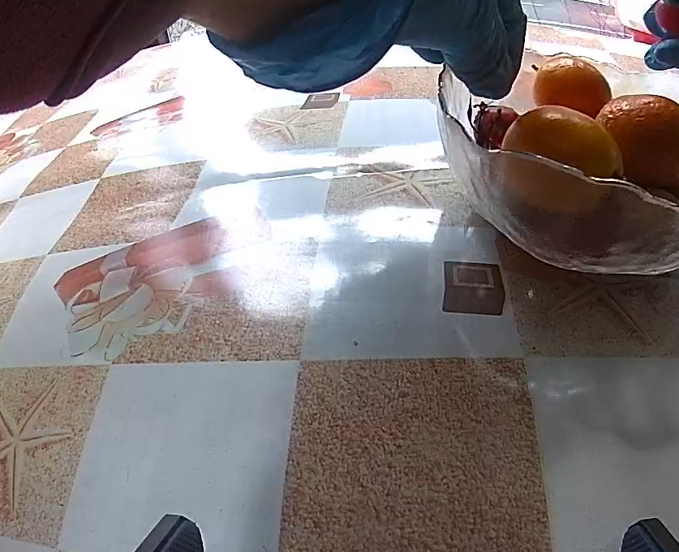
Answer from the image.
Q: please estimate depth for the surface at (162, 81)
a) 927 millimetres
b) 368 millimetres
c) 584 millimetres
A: b
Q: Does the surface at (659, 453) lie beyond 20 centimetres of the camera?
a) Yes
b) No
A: b
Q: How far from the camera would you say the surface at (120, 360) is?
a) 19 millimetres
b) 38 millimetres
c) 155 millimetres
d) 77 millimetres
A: c
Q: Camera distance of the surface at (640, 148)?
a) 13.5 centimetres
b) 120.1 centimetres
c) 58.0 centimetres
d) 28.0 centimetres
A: a
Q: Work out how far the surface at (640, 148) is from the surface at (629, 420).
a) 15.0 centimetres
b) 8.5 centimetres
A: b
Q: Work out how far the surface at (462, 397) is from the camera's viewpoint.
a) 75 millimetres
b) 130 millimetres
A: b
